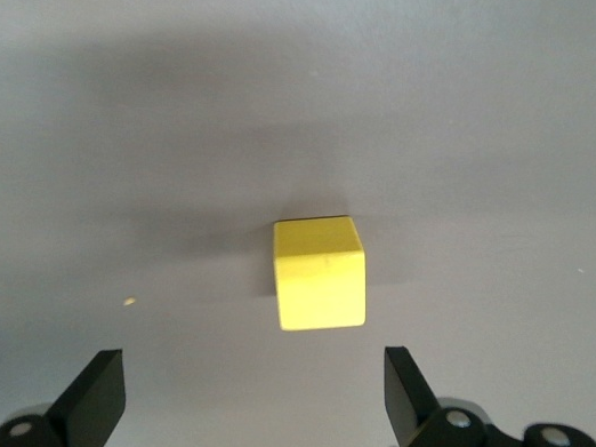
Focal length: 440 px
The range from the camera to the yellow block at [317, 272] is 25.0 cm.
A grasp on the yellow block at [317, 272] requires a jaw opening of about 5.1 cm.
